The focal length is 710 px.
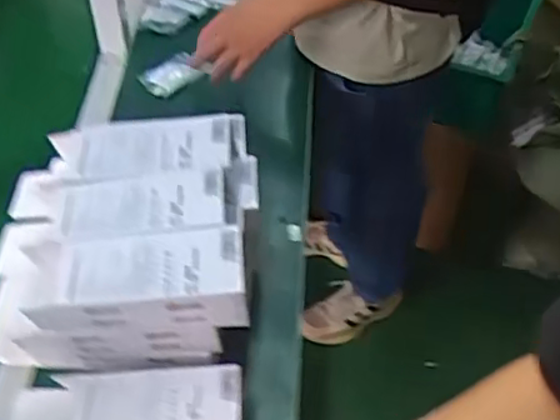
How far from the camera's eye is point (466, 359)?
173.2 cm

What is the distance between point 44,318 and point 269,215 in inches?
14.28

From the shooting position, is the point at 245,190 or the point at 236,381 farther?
the point at 245,190

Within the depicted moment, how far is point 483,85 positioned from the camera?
1.450 meters

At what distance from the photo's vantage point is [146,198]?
0.683m

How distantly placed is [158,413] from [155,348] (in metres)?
0.065

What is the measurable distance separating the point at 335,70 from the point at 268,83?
218mm

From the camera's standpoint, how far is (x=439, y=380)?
5.744 feet

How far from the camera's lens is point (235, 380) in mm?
706

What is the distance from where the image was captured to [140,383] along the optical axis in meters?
0.718

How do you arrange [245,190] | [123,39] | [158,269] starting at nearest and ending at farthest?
[158,269]
[245,190]
[123,39]

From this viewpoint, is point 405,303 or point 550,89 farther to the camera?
point 405,303

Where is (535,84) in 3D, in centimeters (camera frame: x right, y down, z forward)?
(54.2, -26.5, 149.3)

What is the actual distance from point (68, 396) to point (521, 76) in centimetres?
113.8

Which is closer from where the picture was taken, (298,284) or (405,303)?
(298,284)

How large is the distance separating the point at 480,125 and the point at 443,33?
47.5 centimetres

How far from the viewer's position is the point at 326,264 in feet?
5.828

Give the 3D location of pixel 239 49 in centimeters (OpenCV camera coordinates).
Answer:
(-5.7, -23.1, 106.3)

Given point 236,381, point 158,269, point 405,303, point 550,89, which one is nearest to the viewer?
point 158,269

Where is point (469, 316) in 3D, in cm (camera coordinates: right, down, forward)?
(45.8, 25.8, 167.6)

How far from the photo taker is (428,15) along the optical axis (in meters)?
1.036

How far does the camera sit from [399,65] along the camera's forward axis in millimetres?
1069

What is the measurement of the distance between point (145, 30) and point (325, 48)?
29.5cm
